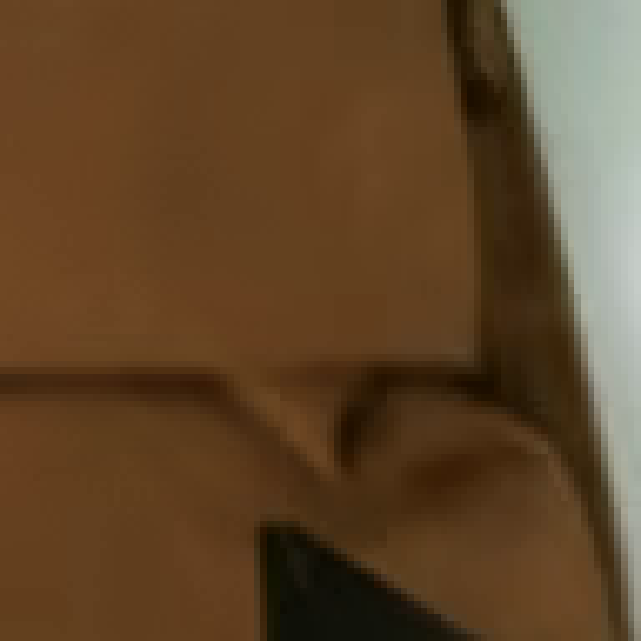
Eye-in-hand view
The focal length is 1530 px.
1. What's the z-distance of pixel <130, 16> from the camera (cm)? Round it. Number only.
29
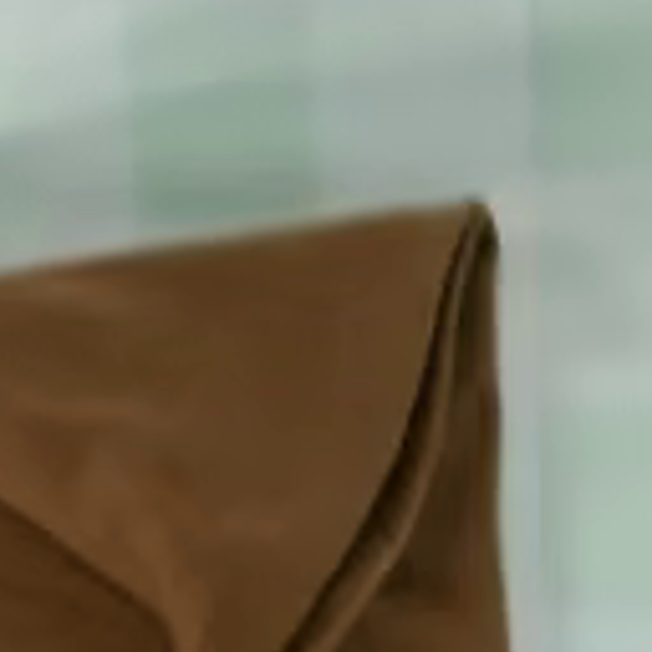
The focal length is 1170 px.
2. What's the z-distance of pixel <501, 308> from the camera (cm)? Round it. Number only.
22
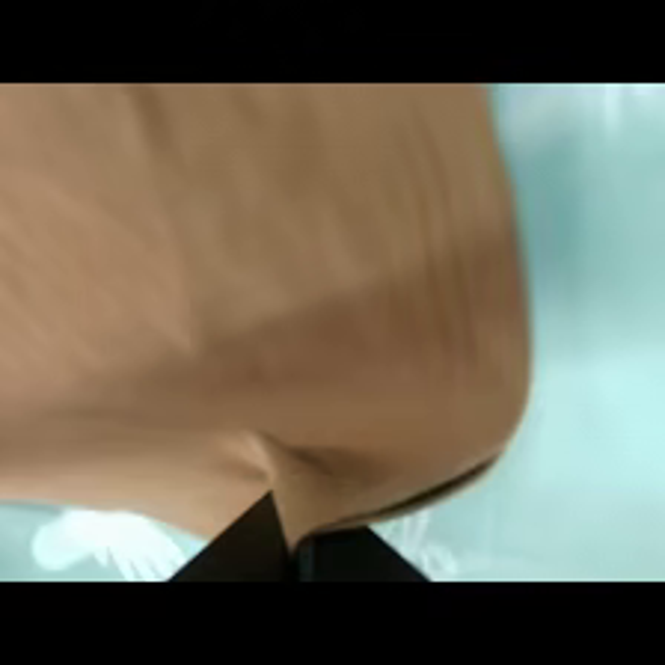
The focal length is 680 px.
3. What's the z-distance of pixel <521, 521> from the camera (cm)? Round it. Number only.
20
